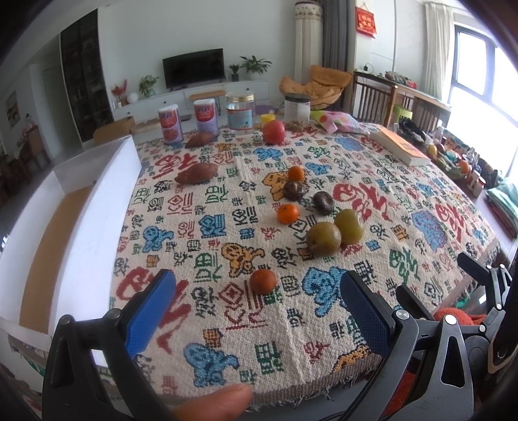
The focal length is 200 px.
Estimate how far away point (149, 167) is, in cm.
46.4
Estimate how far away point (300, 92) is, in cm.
189.0
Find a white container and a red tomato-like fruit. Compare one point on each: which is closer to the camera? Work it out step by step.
White container: at (297, 104), depth ≈ 53.8 cm
Red tomato-like fruit: at (274, 132), depth ≈ 48.7 cm
Comparison: 48.7 < 53.8
Closer: red tomato-like fruit
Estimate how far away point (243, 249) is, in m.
0.285
